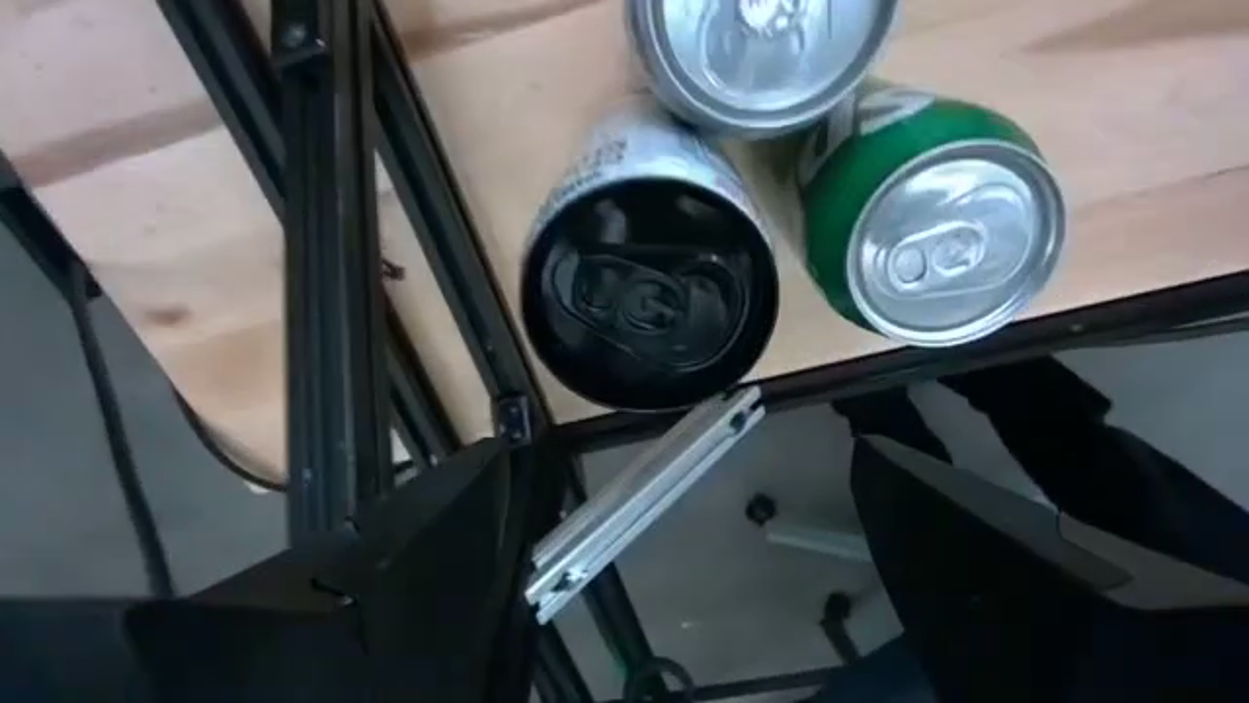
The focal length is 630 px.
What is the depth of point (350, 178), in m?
0.20
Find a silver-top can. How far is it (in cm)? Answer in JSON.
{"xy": [765, 49], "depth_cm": 14.4}
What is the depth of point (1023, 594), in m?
0.07
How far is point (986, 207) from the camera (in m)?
0.16
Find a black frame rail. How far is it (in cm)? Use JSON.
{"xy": [322, 254], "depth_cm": 18.7}
